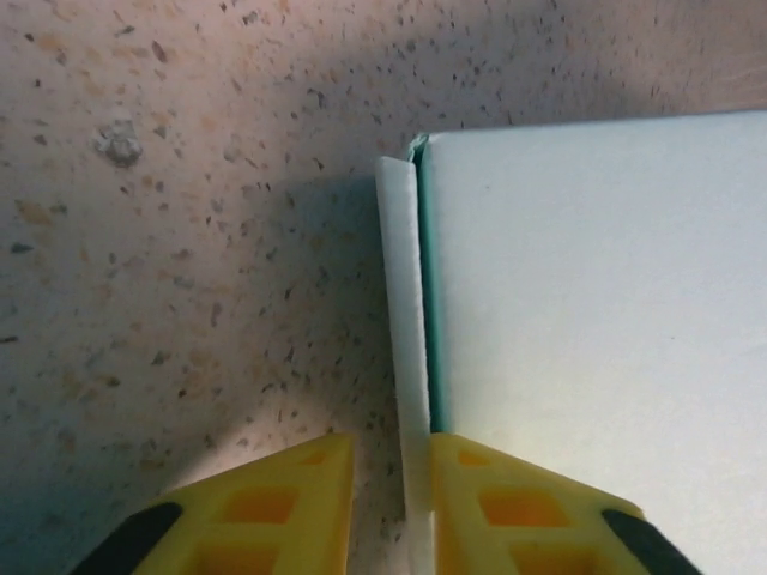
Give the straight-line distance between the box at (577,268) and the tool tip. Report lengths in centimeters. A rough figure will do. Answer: 5 centimetres.
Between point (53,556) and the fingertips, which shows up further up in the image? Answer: The fingertips.
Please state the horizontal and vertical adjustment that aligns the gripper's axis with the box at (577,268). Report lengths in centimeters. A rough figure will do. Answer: Right 4 centimetres, up 3 centimetres.
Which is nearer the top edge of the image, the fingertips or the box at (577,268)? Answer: The box at (577,268).
